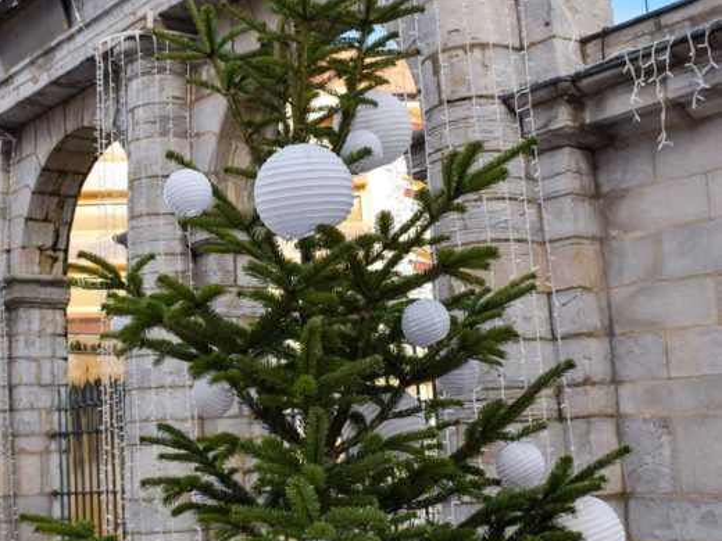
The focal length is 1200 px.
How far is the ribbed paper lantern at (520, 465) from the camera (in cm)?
370.1
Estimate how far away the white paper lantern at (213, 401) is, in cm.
362.9
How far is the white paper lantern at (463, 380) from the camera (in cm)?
372.3
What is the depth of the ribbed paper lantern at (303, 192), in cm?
327.3
